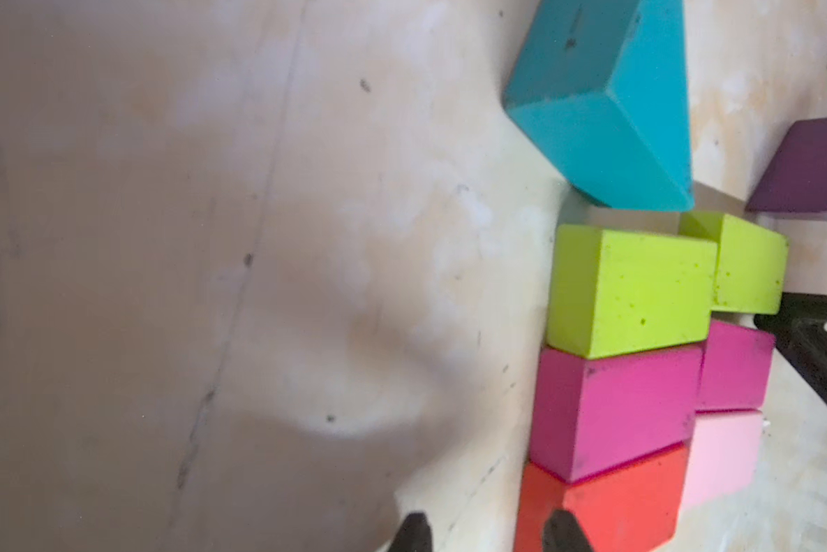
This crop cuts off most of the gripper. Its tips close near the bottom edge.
How far ahead along the tool axis is the red block seen at (624, 502) from the TCP?
=> Approx. 0.026 metres.
which way to nudge the arm for the red block seen at (624, 502), left or right
=> Right.
